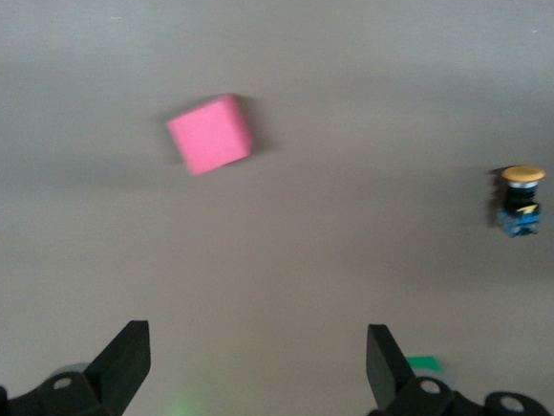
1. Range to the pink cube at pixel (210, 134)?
About 36.2 centimetres
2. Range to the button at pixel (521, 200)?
About 41.9 centimetres
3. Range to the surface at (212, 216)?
About 46.2 centimetres
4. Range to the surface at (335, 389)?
About 57.8 centimetres
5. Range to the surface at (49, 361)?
About 56.0 centimetres
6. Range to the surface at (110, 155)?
About 43.3 centimetres
